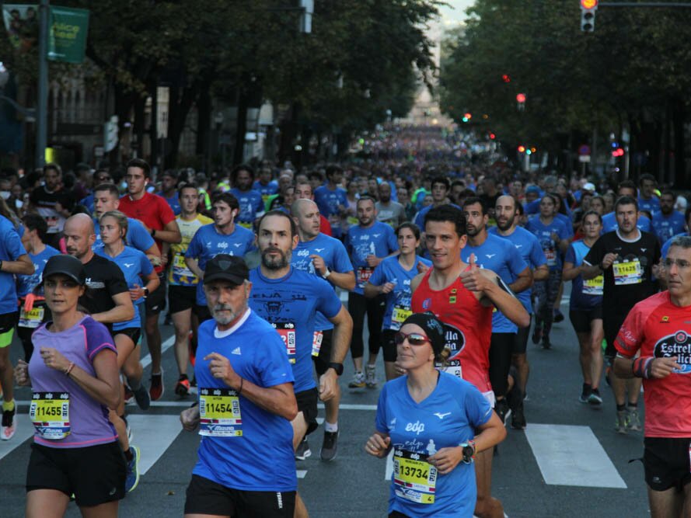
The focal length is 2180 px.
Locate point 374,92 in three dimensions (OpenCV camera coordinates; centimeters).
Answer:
(98, -571, 7429)

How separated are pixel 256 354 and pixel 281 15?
4603cm

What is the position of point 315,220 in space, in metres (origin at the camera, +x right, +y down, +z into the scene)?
(-0.22, -0.29, 16.10)

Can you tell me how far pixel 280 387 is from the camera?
30.1 feet

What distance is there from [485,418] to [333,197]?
24.7m

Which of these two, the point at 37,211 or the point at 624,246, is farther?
the point at 37,211

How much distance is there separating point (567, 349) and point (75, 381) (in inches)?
636

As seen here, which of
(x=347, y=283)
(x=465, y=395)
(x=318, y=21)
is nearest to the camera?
(x=465, y=395)

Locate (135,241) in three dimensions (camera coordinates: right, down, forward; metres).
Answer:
(-1.69, -0.14, 17.49)

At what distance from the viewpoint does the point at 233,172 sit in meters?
30.2

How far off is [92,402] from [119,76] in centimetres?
3790

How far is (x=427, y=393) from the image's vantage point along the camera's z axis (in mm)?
9142

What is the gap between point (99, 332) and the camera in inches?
387

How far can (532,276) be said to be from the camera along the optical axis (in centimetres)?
1536

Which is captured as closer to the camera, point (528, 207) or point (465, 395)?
point (465, 395)

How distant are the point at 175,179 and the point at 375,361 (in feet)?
21.9

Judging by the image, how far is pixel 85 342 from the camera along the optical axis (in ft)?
32.0

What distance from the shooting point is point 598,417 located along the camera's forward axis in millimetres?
18710

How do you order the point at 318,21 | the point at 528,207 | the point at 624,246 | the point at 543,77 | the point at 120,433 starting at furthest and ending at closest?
the point at 543,77
the point at 318,21
the point at 528,207
the point at 624,246
the point at 120,433

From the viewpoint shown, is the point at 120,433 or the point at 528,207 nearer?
the point at 120,433

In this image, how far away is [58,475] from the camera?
379 inches

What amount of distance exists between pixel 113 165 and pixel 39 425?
4080 centimetres

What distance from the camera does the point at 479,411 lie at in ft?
30.0
